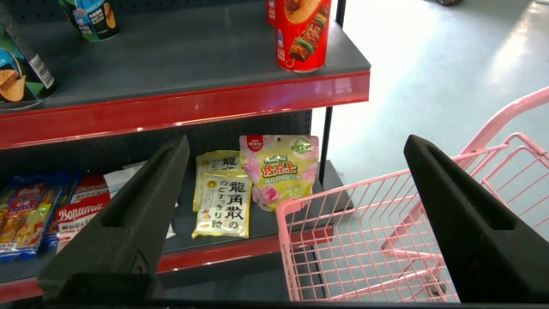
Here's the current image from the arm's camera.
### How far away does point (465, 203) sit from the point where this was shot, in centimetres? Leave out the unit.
9.2

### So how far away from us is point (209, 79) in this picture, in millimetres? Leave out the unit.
356

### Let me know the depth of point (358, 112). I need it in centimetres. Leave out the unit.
182.4

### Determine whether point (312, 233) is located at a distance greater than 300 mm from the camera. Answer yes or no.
Yes

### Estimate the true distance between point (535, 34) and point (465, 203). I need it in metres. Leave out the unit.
3.422

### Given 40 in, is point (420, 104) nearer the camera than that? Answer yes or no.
No

